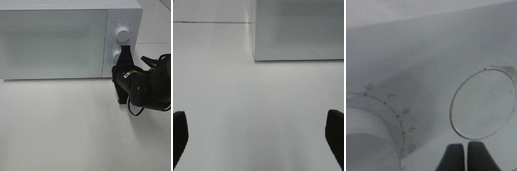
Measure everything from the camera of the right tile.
What gripper opening do I need for the round button @ (x=483, y=104)?
Answer: Somewhere near 1.3 inches.
How much distance separates the camera from the round button @ (x=483, y=104)?
Answer: The depth is 5.6 inches.
